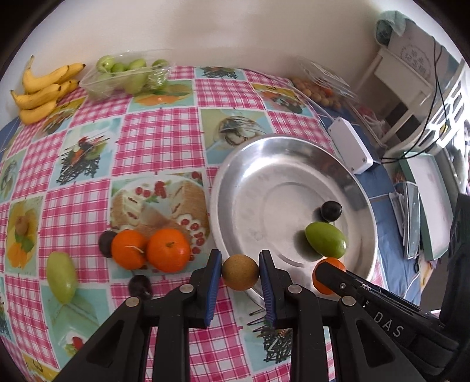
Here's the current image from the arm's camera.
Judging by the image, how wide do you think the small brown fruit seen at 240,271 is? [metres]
0.024

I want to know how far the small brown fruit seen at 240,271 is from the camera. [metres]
0.108

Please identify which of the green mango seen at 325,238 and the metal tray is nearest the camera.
green mango

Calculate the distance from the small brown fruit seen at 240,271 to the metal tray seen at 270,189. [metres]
0.135

